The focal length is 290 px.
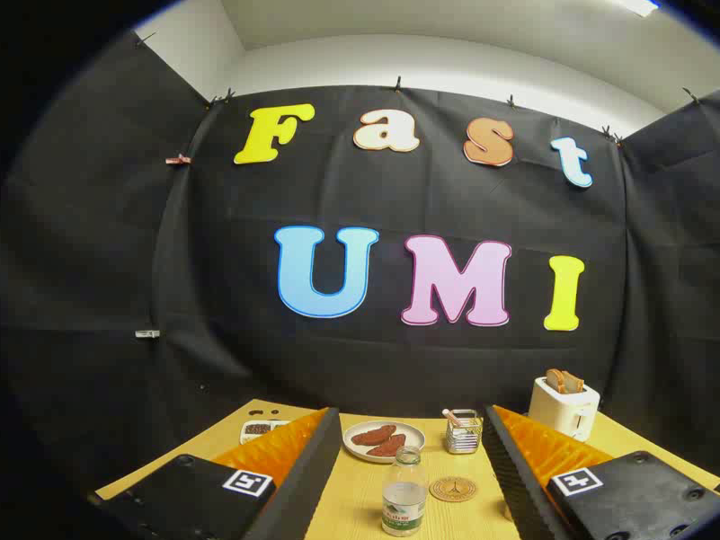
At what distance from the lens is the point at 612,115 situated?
0.984m

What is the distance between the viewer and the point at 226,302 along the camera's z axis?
0.882 meters

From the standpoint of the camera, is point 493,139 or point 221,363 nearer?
point 221,363

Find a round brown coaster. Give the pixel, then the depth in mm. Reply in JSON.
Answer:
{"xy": [454, 490], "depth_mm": 366}

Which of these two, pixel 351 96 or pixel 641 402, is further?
pixel 351 96

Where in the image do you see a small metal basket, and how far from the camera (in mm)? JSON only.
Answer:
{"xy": [464, 431], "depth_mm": 525}

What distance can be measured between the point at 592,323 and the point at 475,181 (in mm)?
738

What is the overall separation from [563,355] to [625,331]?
1.126 feet

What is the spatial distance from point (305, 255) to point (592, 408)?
2.975ft

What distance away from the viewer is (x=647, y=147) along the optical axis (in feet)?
2.394

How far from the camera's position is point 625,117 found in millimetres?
972

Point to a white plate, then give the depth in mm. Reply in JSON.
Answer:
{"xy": [384, 441], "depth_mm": 594}

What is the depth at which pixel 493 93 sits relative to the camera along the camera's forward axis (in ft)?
3.410

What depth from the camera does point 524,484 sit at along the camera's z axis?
0.058 metres

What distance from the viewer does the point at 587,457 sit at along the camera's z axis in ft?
0.197

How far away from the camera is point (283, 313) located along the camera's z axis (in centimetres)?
86.3

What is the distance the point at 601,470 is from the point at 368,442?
0.668 metres

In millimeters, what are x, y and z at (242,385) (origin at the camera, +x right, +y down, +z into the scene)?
(-406, 416, 845)

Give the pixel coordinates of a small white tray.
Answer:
[258,429]

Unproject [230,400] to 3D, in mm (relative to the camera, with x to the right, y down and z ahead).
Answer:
(-464, 480, 839)

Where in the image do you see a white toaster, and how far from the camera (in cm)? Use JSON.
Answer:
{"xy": [563, 407], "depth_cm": 46.4}
